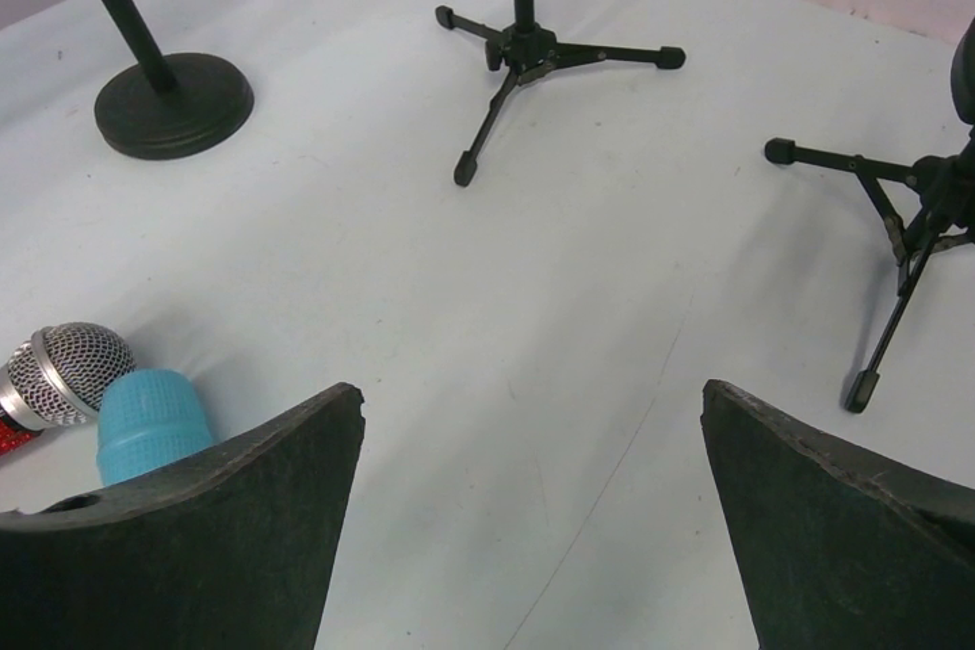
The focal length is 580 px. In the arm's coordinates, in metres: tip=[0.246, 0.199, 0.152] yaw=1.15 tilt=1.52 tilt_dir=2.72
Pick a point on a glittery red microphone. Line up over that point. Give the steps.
Glittery red microphone: at (44, 392)
Going straight down, the gripper lands at: (548, 549)
Gap right in the image: about -0.233 m
Gap up in the image: about 0.061 m
Image right, in the arm's axes = (cos(yaw), sin(yaw)) = (cos(1.15), sin(1.15)) = (0.408, 0.913)
Image up, in the arm's axes = (-sin(yaw), cos(yaw)) = (-0.913, 0.408)
Move = gap right * image right + gap up * image up = -0.233 * (0.408, 0.913) + 0.061 * (-0.913, 0.408) = (-0.151, -0.188) m
Goal = tip + move = (0.246, 0.199) + (-0.151, -0.188) = (0.095, 0.011) m
Distance to move = sqrt((-0.151)^2 + (-0.188)^2) = 0.241 m
Lined up before moving (within 0.02 m)? 0.241 >= 0.02, so no
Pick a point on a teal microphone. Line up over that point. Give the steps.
Teal microphone: at (150, 419)
Going straight down, the gripper lands at: (548, 549)
Gap right in the image: about -0.176 m
Gap up in the image: about 0.046 m
Image right, in the arm's axes = (cos(yaw), sin(yaw)) = (cos(1.15), sin(1.15)) = (0.408, 0.913)
Image up, in the arm's axes = (-sin(yaw), cos(yaw)) = (-0.913, 0.408)
Move = gap right * image right + gap up * image up = -0.176 * (0.408, 0.913) + 0.046 * (-0.913, 0.408) = (-0.114, -0.142) m
Goal = tip + move = (0.246, 0.199) + (-0.114, -0.142) = (0.132, 0.057) m
Distance to move = sqrt((-0.114)^2 + (-0.142)^2) = 0.182 m
Lined up before moving (within 0.02 m)? 0.182 >= 0.02, so no
